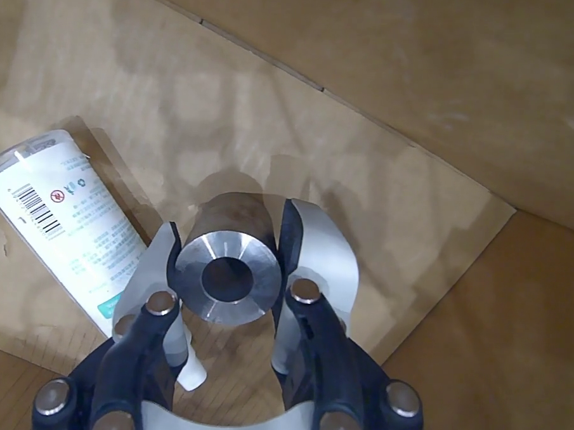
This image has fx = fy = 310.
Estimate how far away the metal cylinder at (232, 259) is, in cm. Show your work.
Physical size ≈ 3.3 cm
Endpoints: (177, 259), (277, 259)
Size in pixels = 277 − 177 = 100 px
Distance from the camera = focal length × physical size / size in pixels = 310 × 3.3 / 100 = 10.2 cm
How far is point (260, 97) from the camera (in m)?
0.134
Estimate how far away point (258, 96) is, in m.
0.134
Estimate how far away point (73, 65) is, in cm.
13.0
